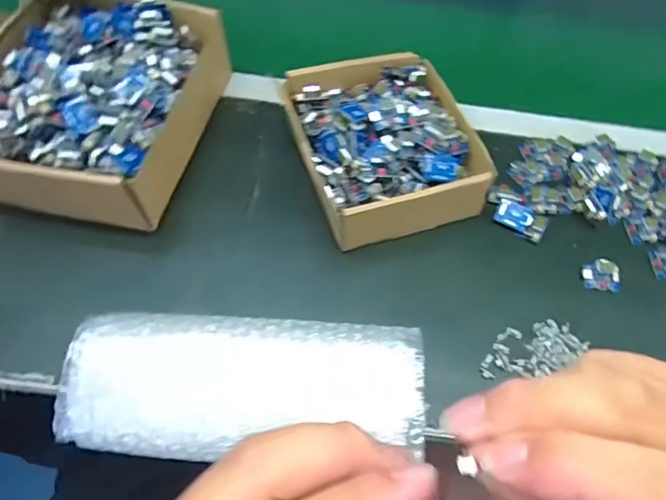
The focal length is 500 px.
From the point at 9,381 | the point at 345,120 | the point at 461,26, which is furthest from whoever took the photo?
the point at 461,26

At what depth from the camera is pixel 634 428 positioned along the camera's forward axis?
126 mm

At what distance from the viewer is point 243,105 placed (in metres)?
0.519

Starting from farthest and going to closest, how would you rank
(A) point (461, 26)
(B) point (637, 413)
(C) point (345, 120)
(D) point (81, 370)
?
(A) point (461, 26), (C) point (345, 120), (D) point (81, 370), (B) point (637, 413)

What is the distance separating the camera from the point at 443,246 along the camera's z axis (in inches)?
17.78

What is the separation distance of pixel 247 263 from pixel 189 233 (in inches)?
2.24

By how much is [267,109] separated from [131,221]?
17.6 cm

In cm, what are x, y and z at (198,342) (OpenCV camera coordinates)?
(-8.9, 6.2, 34.7)

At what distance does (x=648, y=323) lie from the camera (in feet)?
1.326

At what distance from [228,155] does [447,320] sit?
0.257 m

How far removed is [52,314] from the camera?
40.5 cm

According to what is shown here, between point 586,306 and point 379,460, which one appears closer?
point 379,460

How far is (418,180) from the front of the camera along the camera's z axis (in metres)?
0.428

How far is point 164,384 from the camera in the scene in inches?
13.29

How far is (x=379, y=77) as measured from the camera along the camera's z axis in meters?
0.489

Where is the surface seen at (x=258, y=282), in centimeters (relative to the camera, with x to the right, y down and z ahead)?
(-6.3, 2.8, 43.7)

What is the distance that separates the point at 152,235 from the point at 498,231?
0.996ft

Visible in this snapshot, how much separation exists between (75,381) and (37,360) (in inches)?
2.41

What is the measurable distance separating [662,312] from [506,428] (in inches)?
13.89

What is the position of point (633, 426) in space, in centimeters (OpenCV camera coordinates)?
(7.9, 4.6, 12.6)

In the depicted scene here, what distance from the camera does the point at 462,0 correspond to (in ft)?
3.255

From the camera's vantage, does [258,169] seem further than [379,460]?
Yes

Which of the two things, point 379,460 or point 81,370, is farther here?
point 81,370
